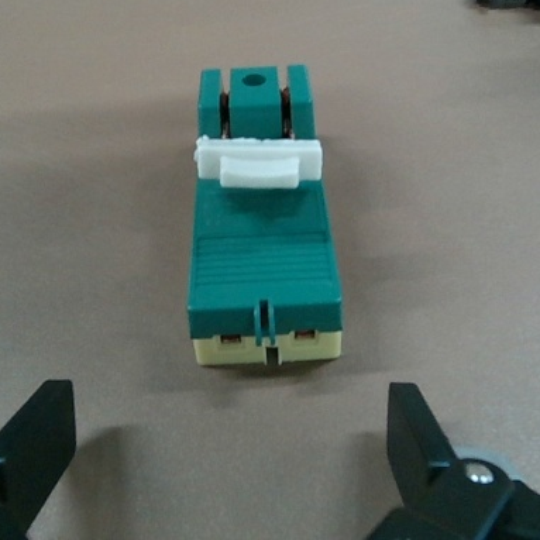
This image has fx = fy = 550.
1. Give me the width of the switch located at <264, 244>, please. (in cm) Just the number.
4.2
